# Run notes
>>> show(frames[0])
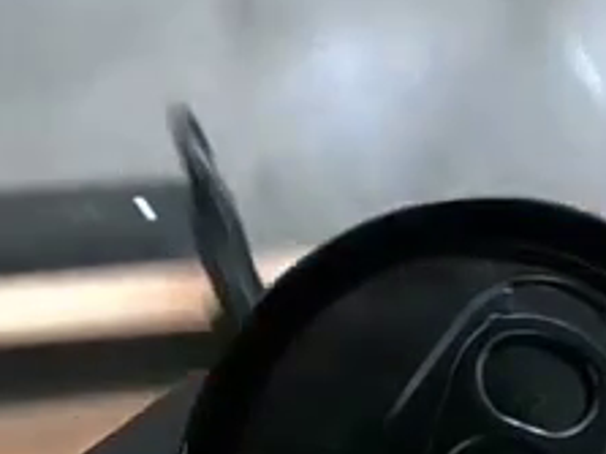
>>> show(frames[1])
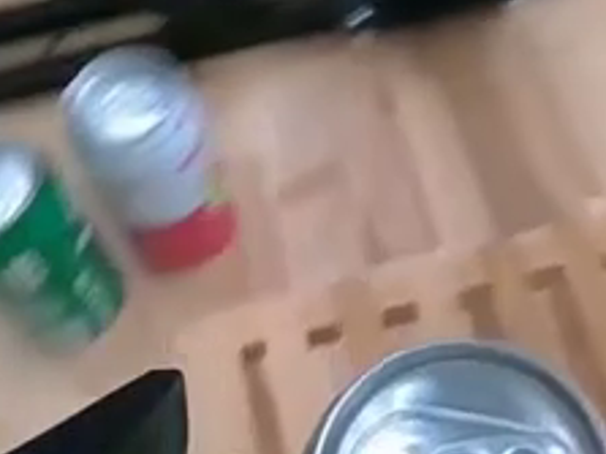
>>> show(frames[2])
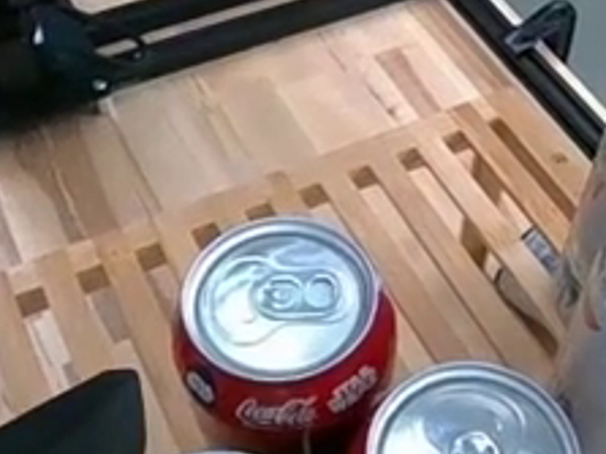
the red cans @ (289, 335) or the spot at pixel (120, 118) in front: the red cans @ (289, 335)
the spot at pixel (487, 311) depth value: 15 inches
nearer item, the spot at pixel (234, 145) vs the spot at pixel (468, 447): the spot at pixel (468, 447)
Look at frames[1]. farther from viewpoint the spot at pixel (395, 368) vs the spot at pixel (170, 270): the spot at pixel (170, 270)
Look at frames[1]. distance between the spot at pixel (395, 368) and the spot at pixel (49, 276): 12 inches
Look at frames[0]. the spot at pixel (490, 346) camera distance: 3 inches
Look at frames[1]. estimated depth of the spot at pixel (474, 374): 7 inches
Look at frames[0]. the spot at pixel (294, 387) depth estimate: 4 inches
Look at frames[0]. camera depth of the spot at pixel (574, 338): 3 inches
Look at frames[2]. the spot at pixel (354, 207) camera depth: 17 inches
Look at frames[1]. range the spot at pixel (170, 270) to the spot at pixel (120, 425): 17 inches
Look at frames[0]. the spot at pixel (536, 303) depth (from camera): 4 inches
